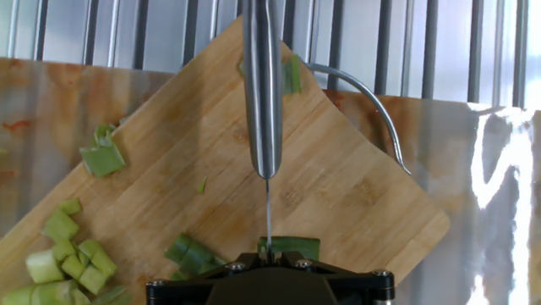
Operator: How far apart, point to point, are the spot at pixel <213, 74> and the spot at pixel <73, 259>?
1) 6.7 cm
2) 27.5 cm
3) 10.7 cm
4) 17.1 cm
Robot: 4
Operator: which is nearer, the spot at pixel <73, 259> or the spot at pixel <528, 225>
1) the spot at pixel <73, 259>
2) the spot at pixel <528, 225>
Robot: 1
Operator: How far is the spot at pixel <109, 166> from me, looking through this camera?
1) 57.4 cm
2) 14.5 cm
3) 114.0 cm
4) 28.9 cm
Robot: 4
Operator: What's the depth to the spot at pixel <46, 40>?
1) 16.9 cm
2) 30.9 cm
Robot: 2
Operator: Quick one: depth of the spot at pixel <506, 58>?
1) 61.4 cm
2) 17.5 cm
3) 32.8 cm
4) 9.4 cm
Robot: 3
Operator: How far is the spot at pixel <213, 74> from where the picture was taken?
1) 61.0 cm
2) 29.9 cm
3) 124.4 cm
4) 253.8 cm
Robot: 2
